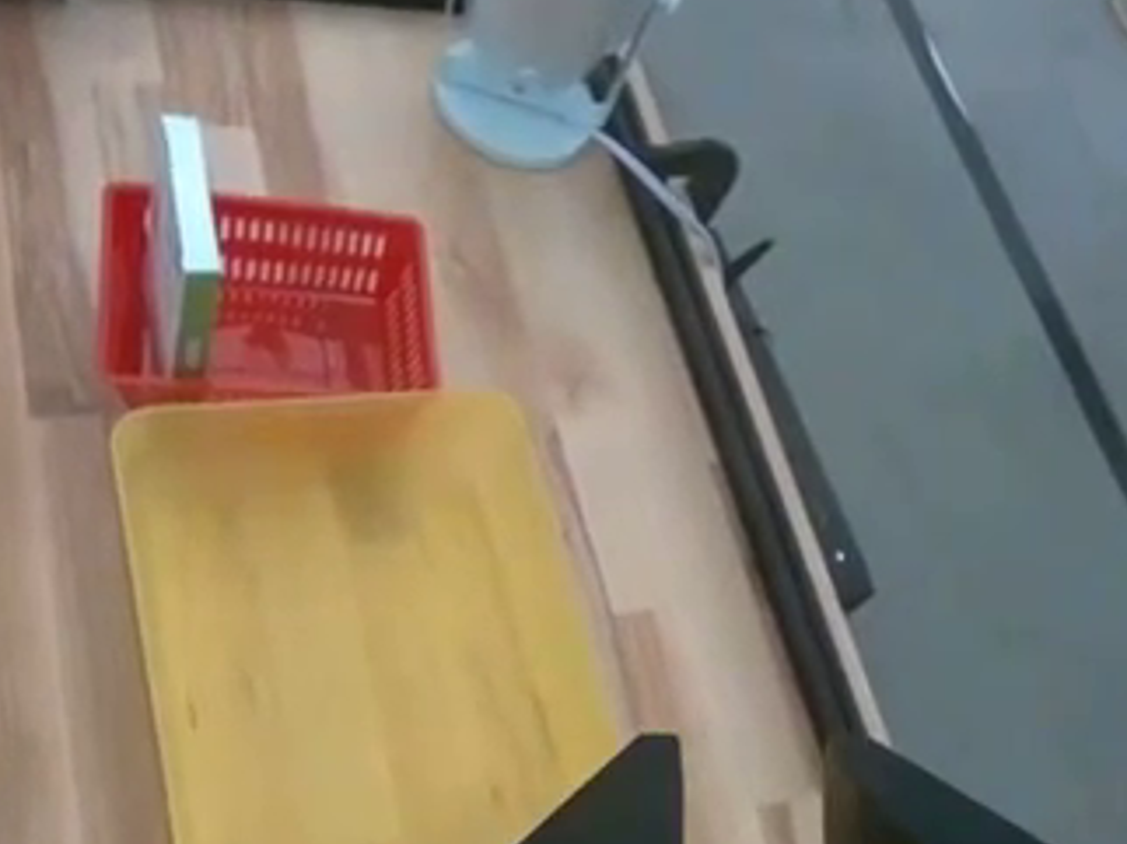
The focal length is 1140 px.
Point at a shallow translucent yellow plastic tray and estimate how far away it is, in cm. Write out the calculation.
Pixel: (383, 712)
Edges: (157, 712), (589, 644)
Apparent span = sqrt((589 - 157)**2 + (712 - 644)**2) = 437 px
Physical span ~ 20.3 cm
Depth = focal length * physical span / apparent span = 1140 * 20.3 / 437 = 53.0 cm
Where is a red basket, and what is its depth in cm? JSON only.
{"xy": [330, 299], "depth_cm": 61.3}
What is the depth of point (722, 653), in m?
0.618
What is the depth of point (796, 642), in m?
0.630
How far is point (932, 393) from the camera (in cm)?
202.5
